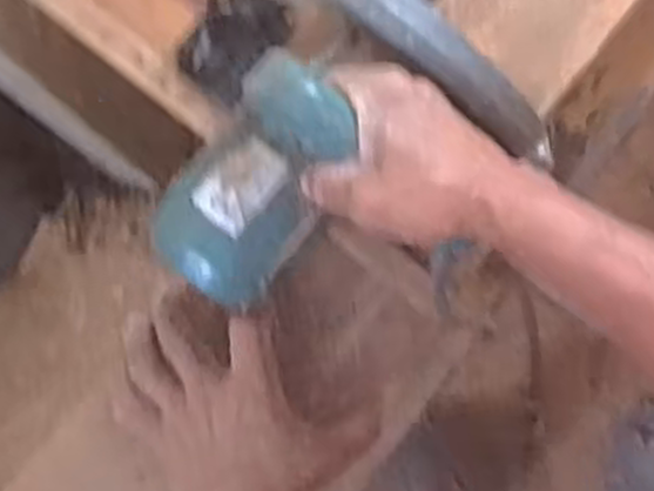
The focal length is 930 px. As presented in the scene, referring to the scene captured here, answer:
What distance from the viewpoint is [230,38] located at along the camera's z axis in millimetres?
671

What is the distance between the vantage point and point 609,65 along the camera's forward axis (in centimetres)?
74.9

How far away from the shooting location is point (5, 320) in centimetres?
121.7

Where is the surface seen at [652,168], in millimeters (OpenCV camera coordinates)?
(473, -111, 1294)

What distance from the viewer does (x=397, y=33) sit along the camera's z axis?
1.713 ft

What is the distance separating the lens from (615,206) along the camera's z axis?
1284 millimetres

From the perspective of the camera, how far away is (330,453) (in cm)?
65.0

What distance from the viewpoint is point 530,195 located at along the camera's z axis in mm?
461

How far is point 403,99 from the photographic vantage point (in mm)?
495

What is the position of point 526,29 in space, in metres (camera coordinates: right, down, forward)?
(0.147, -0.159, 0.667)

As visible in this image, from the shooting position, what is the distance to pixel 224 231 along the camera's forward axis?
584mm

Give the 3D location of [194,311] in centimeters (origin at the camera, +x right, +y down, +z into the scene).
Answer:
(-7.7, 4.2, 66.6)
